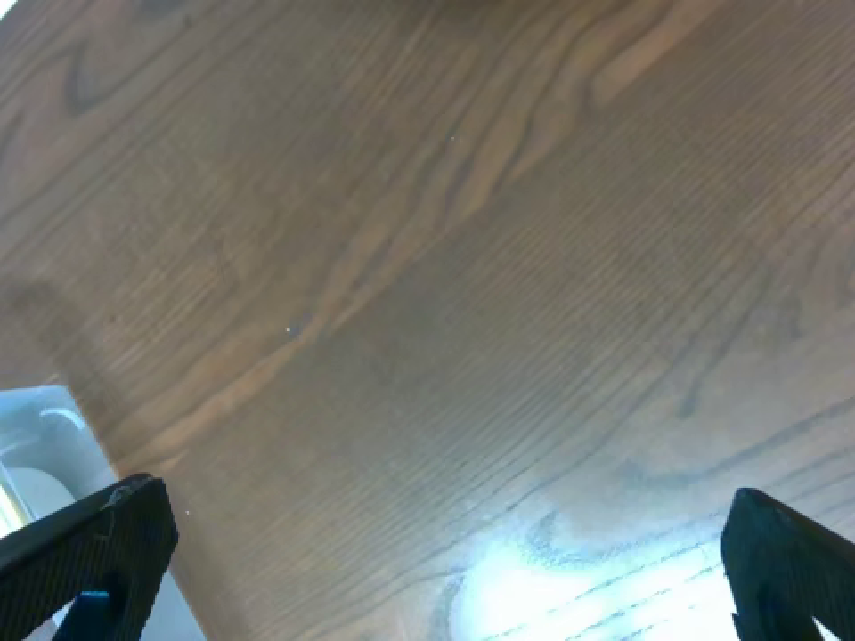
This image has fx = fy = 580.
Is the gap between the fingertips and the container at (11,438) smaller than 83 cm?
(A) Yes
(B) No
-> A
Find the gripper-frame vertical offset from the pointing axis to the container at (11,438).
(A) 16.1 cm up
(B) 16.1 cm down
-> B
